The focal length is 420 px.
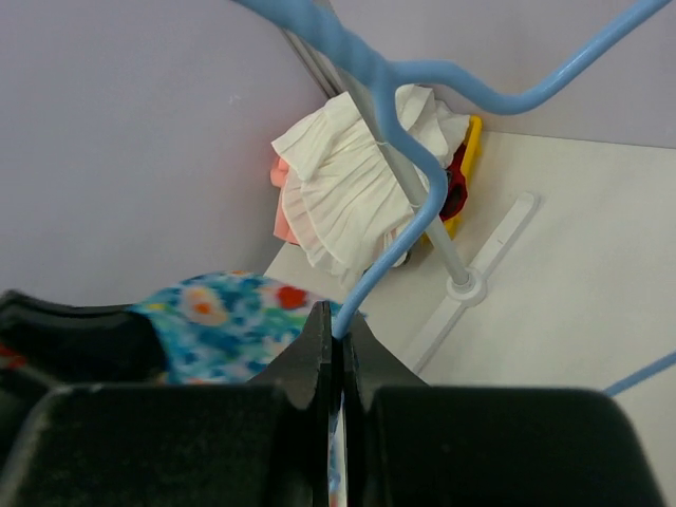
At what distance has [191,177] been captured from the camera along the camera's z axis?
78.6 centimetres

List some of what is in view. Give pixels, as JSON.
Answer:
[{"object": "hanger", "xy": [379, 73]}]

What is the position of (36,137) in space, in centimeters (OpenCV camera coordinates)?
(-45.0, -17.7, 60.2)

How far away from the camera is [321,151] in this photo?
70.2 centimetres

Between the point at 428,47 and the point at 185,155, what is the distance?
471 millimetres

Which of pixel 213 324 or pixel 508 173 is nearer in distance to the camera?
pixel 213 324

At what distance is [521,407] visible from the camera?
33mm

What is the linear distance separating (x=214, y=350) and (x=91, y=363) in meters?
0.078

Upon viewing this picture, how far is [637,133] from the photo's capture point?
0.610 meters

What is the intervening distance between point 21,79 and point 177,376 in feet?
1.796

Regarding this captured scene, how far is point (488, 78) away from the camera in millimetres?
672

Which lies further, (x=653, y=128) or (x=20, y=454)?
(x=653, y=128)

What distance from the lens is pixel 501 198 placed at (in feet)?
2.315

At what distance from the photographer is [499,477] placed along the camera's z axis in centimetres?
2.9

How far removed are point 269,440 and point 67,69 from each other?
755mm

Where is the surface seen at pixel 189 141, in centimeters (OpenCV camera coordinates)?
(-28.2, -21.7, 76.2)

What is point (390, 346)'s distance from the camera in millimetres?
678

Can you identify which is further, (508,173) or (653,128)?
(508,173)
